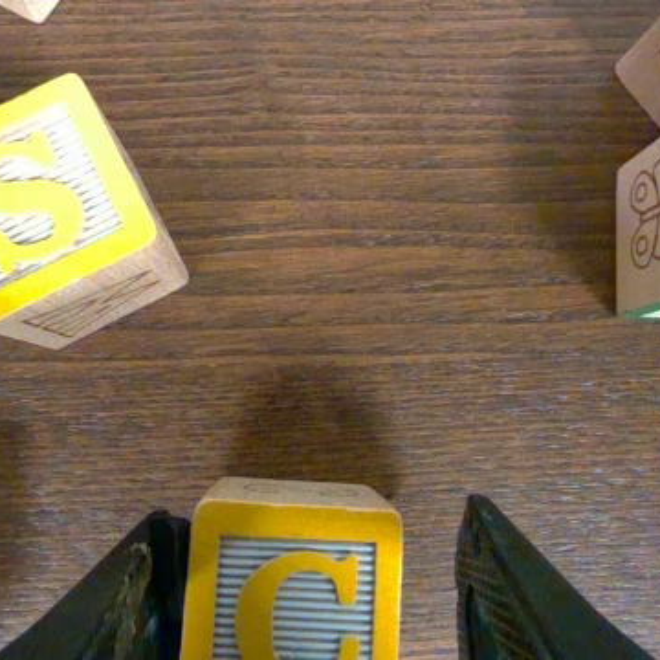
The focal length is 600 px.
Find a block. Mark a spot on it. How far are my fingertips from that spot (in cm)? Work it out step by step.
Where the fingertips would meet: at (296, 541), depth ≈ 9.5 cm
Block: at (296, 547), depth ≈ 8.2 cm
Ahead = object depth - fingertip depth = 8.2 - 9.5 = -1.3 cm
Right of the fingertips ≈ 0.0 cm
Down from the fingertips ≈ -0.4 cm
Straight-line distance = √(ahead² + right² + down²) = √((-1.3)² + 0.0² + (-0.4)²) = 1.4 cm
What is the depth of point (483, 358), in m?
0.118
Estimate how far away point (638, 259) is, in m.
0.111
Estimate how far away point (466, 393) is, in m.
0.117
